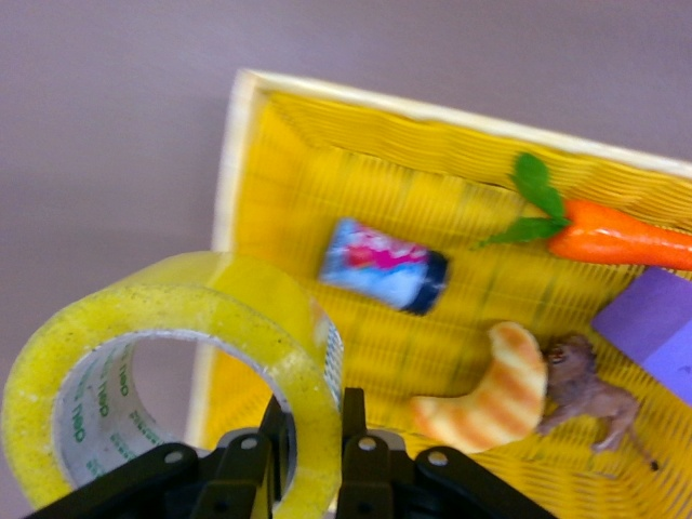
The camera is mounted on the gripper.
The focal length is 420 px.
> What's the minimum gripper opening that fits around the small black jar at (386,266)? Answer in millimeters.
41
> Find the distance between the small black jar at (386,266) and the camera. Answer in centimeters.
26.8
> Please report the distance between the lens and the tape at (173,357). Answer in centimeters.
35.2
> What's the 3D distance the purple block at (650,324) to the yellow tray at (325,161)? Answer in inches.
9.7
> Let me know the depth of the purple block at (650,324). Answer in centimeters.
27.7
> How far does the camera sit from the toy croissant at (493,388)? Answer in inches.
12.5
